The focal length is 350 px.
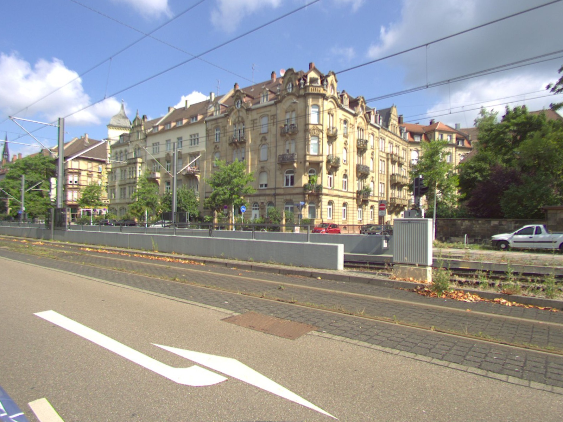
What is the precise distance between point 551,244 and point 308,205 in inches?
989

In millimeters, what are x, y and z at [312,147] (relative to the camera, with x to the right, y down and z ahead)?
(3693, -7370, 41942)

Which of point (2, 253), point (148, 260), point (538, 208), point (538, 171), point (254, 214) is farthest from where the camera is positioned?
point (254, 214)

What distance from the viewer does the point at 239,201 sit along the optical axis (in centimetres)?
3574

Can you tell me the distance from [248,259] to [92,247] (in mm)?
9079

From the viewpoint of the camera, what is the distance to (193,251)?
1220 cm

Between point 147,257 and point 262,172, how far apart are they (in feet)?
112

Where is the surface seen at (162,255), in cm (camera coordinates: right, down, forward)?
(-426, 153, 1236)

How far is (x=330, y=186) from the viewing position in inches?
1747

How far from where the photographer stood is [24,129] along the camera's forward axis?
60.5 feet

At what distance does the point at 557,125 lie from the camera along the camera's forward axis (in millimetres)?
25685

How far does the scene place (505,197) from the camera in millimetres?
31557

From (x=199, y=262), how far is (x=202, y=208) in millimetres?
42622

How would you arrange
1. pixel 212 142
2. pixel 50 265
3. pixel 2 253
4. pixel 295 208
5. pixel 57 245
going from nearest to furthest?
pixel 50 265, pixel 2 253, pixel 57 245, pixel 295 208, pixel 212 142

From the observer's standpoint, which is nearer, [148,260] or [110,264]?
[110,264]

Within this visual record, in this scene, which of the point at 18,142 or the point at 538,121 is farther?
the point at 538,121

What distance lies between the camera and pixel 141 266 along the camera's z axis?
34.0 feet

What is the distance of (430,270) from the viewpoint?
7.49 metres

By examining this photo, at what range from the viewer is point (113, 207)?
68629 mm

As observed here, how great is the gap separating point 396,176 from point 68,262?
181 feet

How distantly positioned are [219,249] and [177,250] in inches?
87.4

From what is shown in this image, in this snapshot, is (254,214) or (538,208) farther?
(254,214)

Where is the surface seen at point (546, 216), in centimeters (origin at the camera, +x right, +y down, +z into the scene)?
(1824, 39, 2505)
